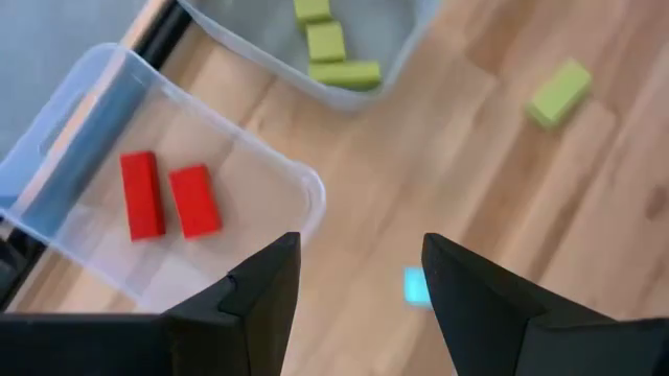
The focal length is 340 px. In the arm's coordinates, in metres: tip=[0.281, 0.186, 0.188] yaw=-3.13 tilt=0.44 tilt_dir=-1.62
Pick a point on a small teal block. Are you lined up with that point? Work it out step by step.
Small teal block: at (416, 294)
Going straight down, the gripper lands at: (343, 232)
Error right in the image: about 0.064 m
Error up in the image: about -0.056 m
Image right, in the arm's axes = (cos(yaw), sin(yaw)) = (cos(-3.13), sin(-3.13)) = (-1.000, -0.012)
Image up, in the arm's axes = (-sin(yaw), cos(yaw)) = (0.012, -1.000)
Move = error right * image right + error up * image up = 0.064 * (-1.000, -0.012) + (-0.056) * (0.012, -1.000) = (-0.065, 0.055) m
Target = tip + move = (0.281, 0.186) + (-0.065, 0.055) = (0.216, 0.241) m
Distance to move = sqrt((-0.065)^2 + 0.055^2) = 0.085 m
Lined up (within 0.02 m)? 0.085 >= 0.02, so no
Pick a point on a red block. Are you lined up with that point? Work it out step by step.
Red block: at (189, 179)
Going straight down, the gripper lands at: (343, 232)
Error right in the image: about -0.133 m
Error up in the image: about 0.046 m
Image right, in the arm's axes = (cos(yaw), sin(yaw)) = (cos(-3.13), sin(-3.13)) = (-1.000, -0.012)
Image up, in the arm's axes = (-sin(yaw), cos(yaw)) = (0.012, -1.000)
Move = error right * image right + error up * image up = -0.133 * (-1.000, -0.012) + 0.046 * (0.012, -1.000) = (0.134, -0.044) m
Target = tip + move = (0.281, 0.186) + (0.134, -0.044) = (0.415, 0.142) m
Distance to move = sqrt(0.134^2 + (-0.044)^2) = 0.141 m
Lined up (within 0.02 m)? 0.141 >= 0.02, so no
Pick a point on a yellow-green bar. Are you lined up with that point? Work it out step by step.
Yellow-green bar: at (562, 92)
Going straight down, the gripper lands at: (343, 232)
Error right in the image: about 0.206 m
Error up in the image: about 0.130 m
Image right, in the arm's axes = (cos(yaw), sin(yaw)) = (cos(-3.13), sin(-3.13)) = (-1.000, -0.012)
Image up, in the arm's axes = (-sin(yaw), cos(yaw)) = (0.012, -1.000)
Move = error right * image right + error up * image up = 0.206 * (-1.000, -0.012) + 0.130 * (0.012, -1.000) = (-0.204, -0.132) m
Target = tip + move = (0.281, 0.186) + (-0.204, -0.132) = (0.077, 0.054) m
Distance to move = sqrt((-0.204)^2 + (-0.132)^2) = 0.243 m
Lined up (within 0.02 m)? 0.243 >= 0.02, so no
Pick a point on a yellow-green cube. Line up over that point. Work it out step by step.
Yellow-green cube: at (324, 32)
Going straight down, the gripper lands at: (343, 232)
Error right in the image: about -0.017 m
Error up in the image: about 0.171 m
Image right, in the arm's axes = (cos(yaw), sin(yaw)) = (cos(-3.13), sin(-3.13)) = (-1.000, -0.012)
Image up, in the arm's axes = (-sin(yaw), cos(yaw)) = (0.012, -1.000)
Move = error right * image right + error up * image up = -0.017 * (-1.000, -0.012) + 0.171 * (0.012, -1.000) = (0.019, -0.171) m
Target = tip + move = (0.281, 0.186) + (0.019, -0.171) = (0.300, 0.015) m
Distance to move = sqrt(0.019^2 + (-0.171)^2) = 0.172 m
Lined up before moving (within 0.02 m)? 0.172 >= 0.02, so no
